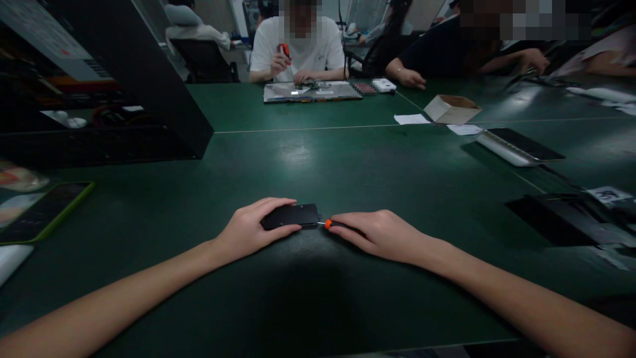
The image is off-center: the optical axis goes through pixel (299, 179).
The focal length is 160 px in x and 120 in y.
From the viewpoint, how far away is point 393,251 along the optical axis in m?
0.202

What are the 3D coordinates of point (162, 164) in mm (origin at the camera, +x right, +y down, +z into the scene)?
(-366, -54, 416)

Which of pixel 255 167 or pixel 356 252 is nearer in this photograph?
pixel 356 252

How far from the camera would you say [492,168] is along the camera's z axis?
38.5 cm

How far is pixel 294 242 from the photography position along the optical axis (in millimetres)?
260

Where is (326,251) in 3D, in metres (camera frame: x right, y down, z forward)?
(0.045, 0.155, 0.250)

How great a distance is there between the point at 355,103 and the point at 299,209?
0.656 metres

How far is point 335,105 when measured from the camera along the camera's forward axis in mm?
624

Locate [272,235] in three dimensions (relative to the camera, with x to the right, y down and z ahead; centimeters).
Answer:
(-3.9, 11.1, 22.9)

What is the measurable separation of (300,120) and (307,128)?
0.070 m

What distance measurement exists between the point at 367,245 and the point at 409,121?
1.951 feet

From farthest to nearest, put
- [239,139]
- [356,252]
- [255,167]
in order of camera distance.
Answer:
[239,139] → [255,167] → [356,252]

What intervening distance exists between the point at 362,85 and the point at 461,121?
51.4 cm

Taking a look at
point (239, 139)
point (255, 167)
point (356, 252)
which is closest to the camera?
point (356, 252)

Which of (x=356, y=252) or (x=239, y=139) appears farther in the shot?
(x=239, y=139)

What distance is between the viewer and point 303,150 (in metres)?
0.436

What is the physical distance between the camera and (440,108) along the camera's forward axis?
1.698 ft

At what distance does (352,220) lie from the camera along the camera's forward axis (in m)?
0.222

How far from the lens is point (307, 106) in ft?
2.020

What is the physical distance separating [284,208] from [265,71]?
0.952 m

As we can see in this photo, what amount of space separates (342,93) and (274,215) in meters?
0.785

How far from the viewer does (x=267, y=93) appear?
701mm
